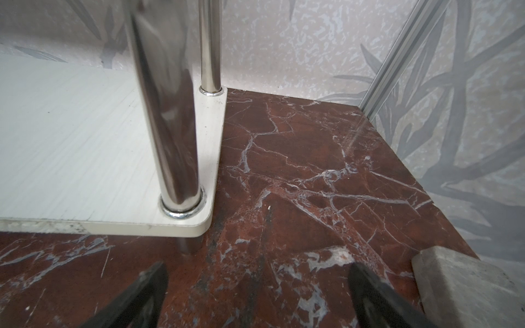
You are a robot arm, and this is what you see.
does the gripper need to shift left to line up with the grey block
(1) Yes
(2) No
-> (2) No
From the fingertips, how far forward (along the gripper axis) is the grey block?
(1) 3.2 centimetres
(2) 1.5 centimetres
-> (1) 3.2 centimetres
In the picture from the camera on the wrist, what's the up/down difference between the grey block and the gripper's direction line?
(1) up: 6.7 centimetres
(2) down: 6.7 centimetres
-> (2) down: 6.7 centimetres
